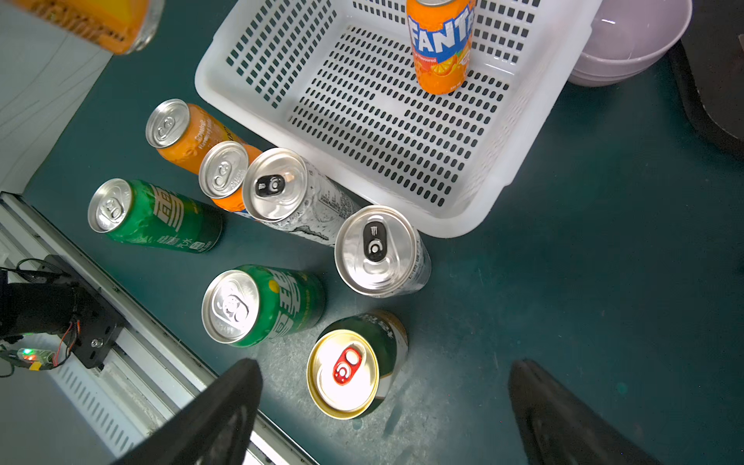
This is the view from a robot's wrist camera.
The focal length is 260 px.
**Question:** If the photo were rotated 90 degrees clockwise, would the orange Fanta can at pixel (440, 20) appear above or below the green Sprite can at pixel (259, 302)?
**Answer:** Below

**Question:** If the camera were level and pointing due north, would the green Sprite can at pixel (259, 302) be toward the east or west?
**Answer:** West

